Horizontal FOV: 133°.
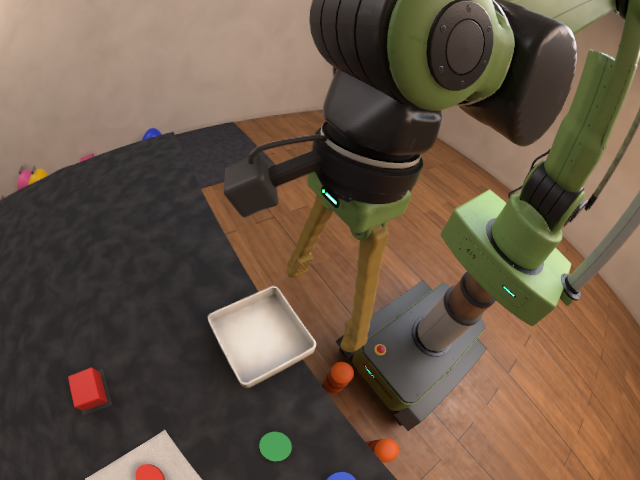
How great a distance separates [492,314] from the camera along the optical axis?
57.02 inches

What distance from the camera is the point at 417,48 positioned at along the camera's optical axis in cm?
8.1

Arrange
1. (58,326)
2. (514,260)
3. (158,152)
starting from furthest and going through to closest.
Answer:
(158,152), (514,260), (58,326)

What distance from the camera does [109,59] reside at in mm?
1482

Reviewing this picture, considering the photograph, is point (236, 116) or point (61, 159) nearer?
point (61, 159)

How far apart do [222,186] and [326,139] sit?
6.351ft

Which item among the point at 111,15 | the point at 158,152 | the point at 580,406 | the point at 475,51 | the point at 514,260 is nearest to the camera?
the point at 475,51

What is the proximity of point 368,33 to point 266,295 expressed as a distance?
1.423 feet

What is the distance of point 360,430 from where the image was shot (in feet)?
3.13

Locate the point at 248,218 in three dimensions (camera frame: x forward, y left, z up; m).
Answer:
(1.720, 0.456, 0.137)

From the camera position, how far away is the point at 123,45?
1.48 meters

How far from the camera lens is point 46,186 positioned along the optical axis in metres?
0.58

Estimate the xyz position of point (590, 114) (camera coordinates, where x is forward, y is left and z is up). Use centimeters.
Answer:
(28.7, -48.5, 22.5)

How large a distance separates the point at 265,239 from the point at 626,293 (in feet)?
12.23

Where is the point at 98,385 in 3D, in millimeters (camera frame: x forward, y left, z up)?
(284, 338, -222)

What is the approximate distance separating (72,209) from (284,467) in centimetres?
78.0

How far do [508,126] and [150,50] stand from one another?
2699 millimetres

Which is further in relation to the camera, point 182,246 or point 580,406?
point 580,406

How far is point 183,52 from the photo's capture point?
73.57 inches

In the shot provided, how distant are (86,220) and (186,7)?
7.457 feet

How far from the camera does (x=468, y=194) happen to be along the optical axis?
2381 mm

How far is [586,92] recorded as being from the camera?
0.27m

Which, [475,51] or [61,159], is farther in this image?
[61,159]
